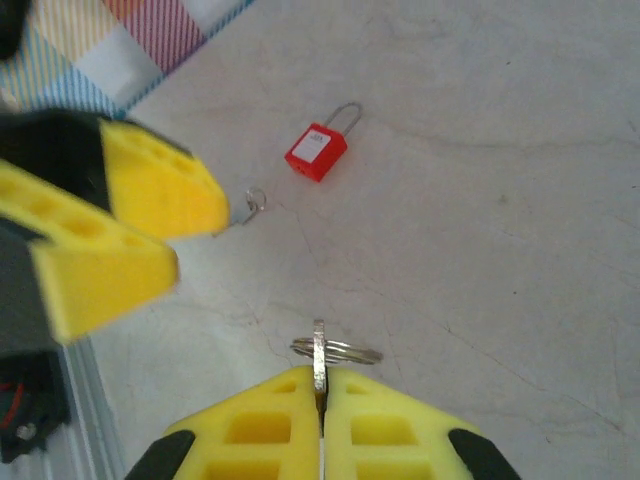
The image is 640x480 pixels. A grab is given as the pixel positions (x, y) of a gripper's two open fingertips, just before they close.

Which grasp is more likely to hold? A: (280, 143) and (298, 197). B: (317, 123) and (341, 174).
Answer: B

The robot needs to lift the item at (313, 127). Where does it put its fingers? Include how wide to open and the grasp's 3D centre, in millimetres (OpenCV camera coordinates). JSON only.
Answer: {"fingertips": [[294, 185], [341, 128]], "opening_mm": 71, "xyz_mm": [3, -80, 370]}

